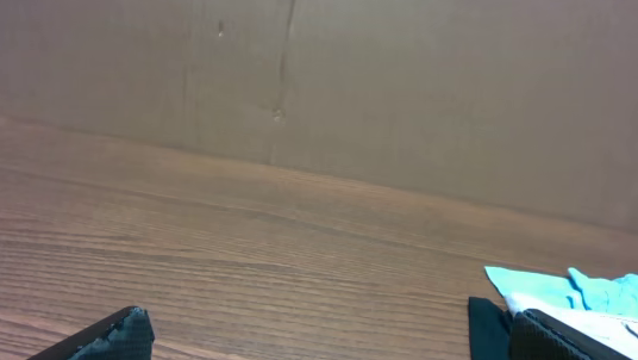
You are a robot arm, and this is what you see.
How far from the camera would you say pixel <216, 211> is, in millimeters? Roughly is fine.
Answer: 490
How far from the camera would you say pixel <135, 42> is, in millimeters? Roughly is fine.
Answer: 593
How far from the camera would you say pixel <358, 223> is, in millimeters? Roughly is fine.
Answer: 514
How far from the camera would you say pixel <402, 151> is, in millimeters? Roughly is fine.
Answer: 619
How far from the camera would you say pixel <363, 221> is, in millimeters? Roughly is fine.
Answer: 523
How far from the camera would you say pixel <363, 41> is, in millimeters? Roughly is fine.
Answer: 563
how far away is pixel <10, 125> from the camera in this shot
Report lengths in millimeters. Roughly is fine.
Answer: 630
